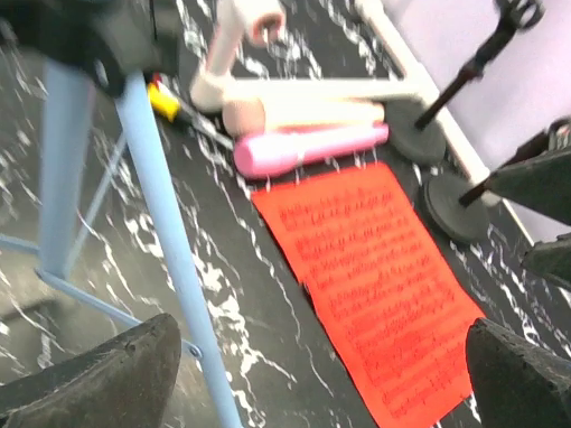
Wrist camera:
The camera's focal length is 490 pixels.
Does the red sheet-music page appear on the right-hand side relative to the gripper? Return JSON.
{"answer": true}
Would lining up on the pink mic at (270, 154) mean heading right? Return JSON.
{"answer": false}
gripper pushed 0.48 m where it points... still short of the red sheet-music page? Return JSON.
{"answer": false}
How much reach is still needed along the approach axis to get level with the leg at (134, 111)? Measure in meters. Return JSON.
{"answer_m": 0.084}
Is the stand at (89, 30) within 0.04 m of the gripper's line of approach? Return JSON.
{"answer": false}
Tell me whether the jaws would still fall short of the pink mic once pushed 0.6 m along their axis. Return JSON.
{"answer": false}
